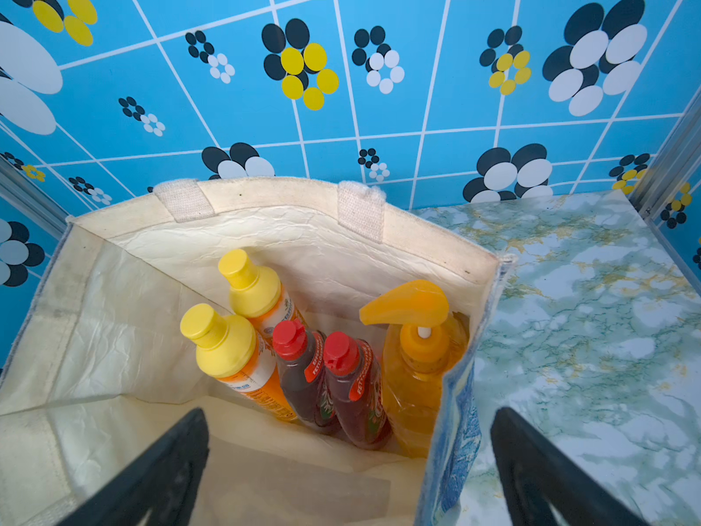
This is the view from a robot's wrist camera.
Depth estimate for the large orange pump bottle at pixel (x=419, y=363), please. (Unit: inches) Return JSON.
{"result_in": 8.4}
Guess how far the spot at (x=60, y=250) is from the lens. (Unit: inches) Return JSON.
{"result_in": 9.3}
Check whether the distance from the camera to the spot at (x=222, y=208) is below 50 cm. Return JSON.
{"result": true}
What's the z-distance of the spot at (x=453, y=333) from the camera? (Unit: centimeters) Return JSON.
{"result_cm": 21.5}
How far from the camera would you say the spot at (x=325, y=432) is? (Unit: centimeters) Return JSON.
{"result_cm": 36.0}
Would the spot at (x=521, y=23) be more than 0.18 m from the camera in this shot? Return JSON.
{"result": true}
